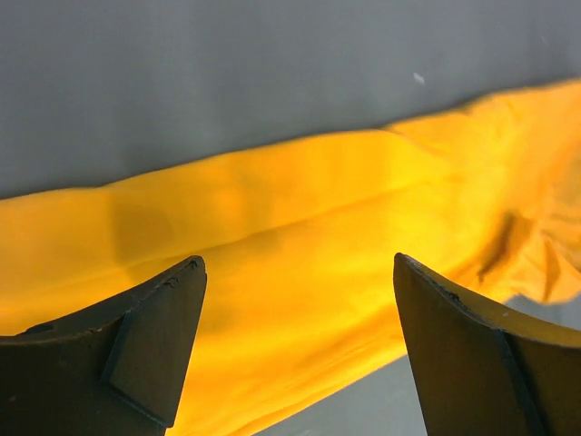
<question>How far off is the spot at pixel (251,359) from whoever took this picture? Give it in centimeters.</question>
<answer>19.7 centimeters</answer>
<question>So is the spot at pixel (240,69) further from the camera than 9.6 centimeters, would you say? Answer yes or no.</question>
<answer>yes</answer>
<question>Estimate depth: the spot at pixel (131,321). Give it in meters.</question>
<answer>0.086 meters</answer>
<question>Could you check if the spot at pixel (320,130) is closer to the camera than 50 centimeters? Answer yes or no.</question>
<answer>yes</answer>
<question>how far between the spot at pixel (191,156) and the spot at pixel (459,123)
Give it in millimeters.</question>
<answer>183 millimeters</answer>
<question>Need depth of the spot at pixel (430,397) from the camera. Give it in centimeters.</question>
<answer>10.7 centimeters</answer>
